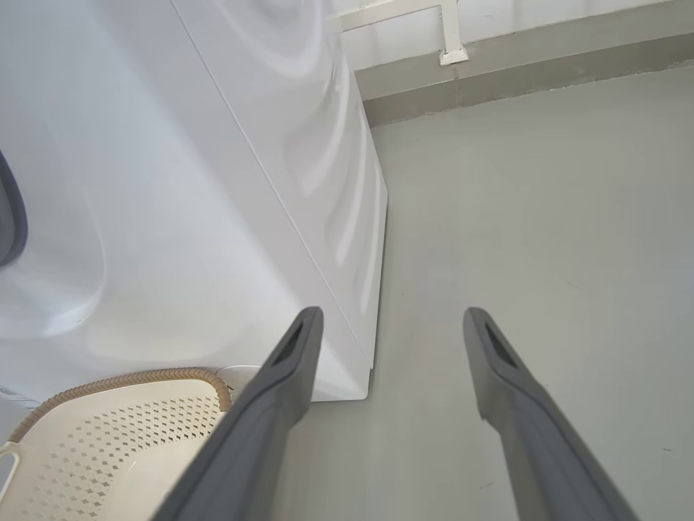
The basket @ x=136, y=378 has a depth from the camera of 41.8 cm.
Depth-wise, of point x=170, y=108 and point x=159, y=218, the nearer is point x=170, y=108.
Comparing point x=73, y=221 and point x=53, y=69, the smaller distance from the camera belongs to point x=53, y=69.
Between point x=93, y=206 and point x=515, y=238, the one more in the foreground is point x=93, y=206.
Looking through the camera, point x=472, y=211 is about 60.5 cm away.
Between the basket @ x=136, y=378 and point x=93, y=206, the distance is 26.2 cm.
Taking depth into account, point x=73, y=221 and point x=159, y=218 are 8.4 cm apart.
